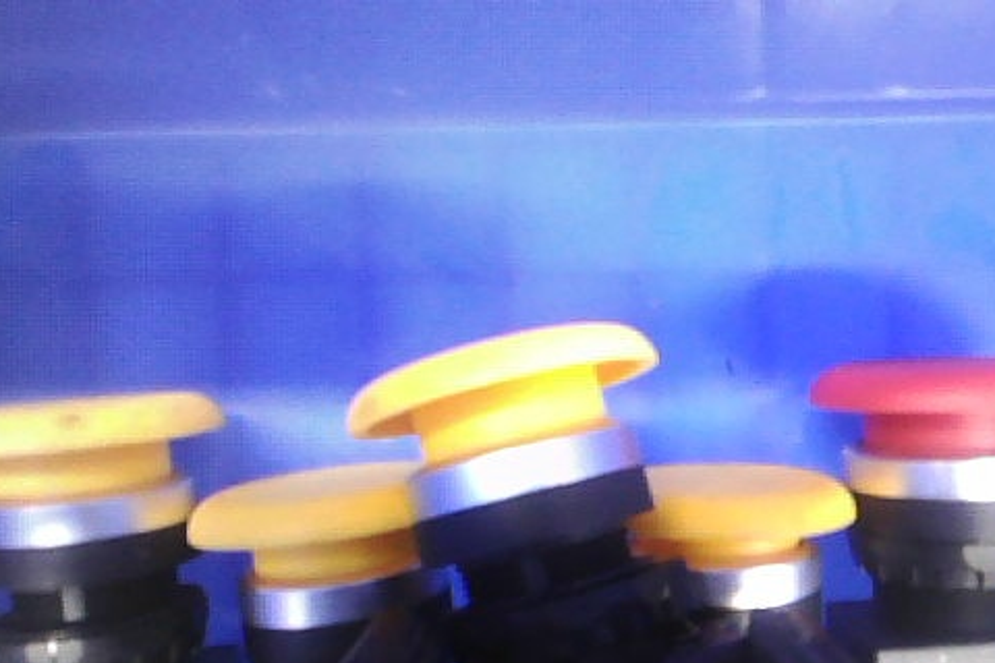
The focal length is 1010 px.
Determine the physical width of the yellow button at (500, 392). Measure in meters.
0.013 meters
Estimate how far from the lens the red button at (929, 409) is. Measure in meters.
0.135 meters
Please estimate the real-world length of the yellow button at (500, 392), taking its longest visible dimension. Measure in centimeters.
3.9 centimeters
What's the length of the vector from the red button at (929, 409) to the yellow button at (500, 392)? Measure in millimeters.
59 millimeters
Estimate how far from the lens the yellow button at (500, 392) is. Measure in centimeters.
11.5 centimeters
